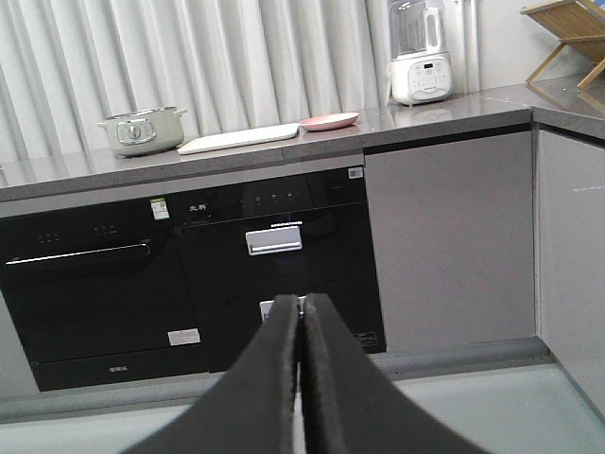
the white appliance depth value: 1.66 m
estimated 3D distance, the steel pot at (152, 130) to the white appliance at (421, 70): 0.94 m
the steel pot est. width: 0.13 m
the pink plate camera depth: 1.45 m
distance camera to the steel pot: 1.53 m
